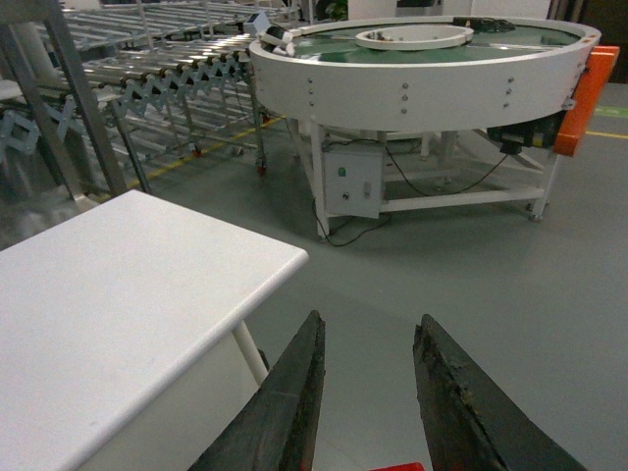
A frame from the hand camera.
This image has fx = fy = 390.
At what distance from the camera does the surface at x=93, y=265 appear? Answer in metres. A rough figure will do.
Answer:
From the lens, the surface at x=93, y=265 is about 0.64 m away.
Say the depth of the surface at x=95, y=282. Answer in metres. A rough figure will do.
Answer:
Measured from the camera, the surface at x=95, y=282 is 0.60 m away.
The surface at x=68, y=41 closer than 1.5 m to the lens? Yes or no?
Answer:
Yes
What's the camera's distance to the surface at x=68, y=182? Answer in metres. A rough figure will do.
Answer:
The camera sees the surface at x=68, y=182 at a depth of 1.41 m.
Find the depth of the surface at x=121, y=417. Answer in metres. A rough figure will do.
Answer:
In camera coordinates, the surface at x=121, y=417 has a depth of 0.41 m.
